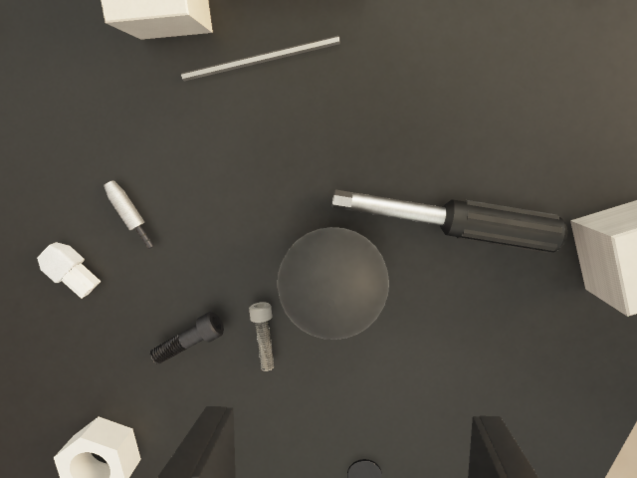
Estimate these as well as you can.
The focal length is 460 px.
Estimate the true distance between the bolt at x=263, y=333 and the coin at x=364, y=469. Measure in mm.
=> It comes to 113mm.
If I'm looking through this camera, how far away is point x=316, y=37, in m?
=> 0.235m, roughly.
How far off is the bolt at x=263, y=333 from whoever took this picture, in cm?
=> The depth is 26.3cm.
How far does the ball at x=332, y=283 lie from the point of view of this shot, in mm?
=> Roughly 205mm from the viewpoint.
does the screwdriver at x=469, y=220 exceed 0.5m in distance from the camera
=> No
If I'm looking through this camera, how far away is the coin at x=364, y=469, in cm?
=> 28.8cm.
